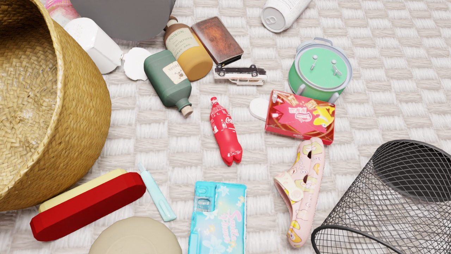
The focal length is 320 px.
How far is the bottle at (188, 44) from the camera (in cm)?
68.4
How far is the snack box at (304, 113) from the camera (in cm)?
64.3
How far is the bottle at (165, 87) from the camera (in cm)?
63.5
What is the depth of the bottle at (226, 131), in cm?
61.9
